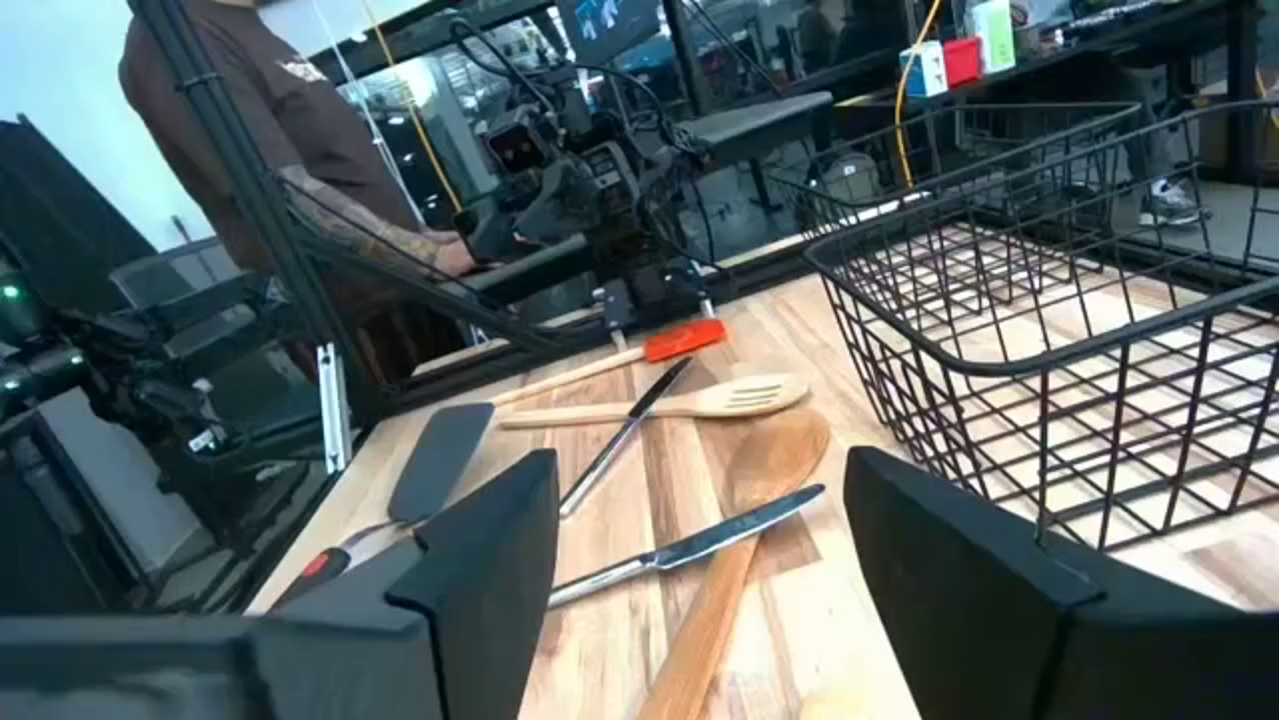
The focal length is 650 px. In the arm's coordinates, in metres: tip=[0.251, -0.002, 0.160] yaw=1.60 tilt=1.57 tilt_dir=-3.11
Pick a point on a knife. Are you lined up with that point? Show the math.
Knife: at (688, 545)
Going straight down, the gripper lands: below the image
Error right in the image ≈ -0.046 m
Error up in the image ≈ 0.201 m
Image right, in the arm's axes = (cos(yaw), sin(yaw)) = (cos(1.60), sin(1.60)) = (-0.029, 1.000)
Image up, in the arm's axes = (-sin(yaw), cos(yaw)) = (-1.000, -0.029)
Move = error right × image right + error up × image up = -0.046 × (-0.029, 1.000) + 0.201 × (-1.000, -0.029) = (-0.200, -0.052) m
Goal = tip + move = (0.251, -0.002) + (-0.200, -0.052) = (0.051, -0.054) m
Distance to move = √((-0.200)² + (-0.052)²) = 0.207 m
Lined up (within 0.02 m)? 0.207 ≥ 0.02, so no
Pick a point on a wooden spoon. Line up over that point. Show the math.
Wooden spoon: at (744, 497)
Going straight down, the gripper lands: below the image
Error right in the image ≈ -0.011 m
Error up in the image ≈ 0.238 m
Image right, in the arm's axes = (cos(yaw), sin(yaw)) = (cos(1.60), sin(1.60)) = (-0.029, 1.000)
Image up, in the arm's axes = (-sin(yaw), cos(yaw)) = (-1.000, -0.029)
Move = error right × image right + error up × image up = -0.011 × (-0.029, 1.000) + 0.238 × (-1.000, -0.029) = (-0.238, -0.018) m
Goal = tip + move = (0.251, -0.002) + (-0.238, -0.018) = (0.013, -0.020) m
Distance to move = √((-0.238)² + (-0.018)²) = 0.239 m
Lined up before the move (within 0.02 m)? 0.239 ≥ 0.02, so no
